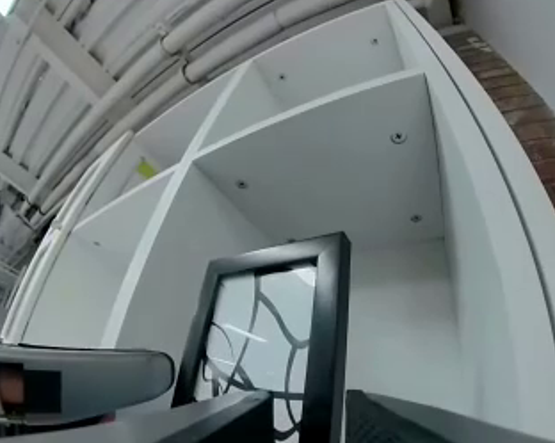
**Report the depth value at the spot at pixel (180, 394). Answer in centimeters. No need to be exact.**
approx. 15 cm

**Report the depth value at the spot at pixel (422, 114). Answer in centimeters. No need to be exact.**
approx. 21 cm

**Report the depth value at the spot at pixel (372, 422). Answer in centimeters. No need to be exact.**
approx. 7 cm

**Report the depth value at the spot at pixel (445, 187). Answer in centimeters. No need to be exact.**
approx. 23 cm

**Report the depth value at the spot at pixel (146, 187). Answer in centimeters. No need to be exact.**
approx. 37 cm

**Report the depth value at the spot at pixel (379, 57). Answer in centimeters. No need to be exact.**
approx. 43 cm

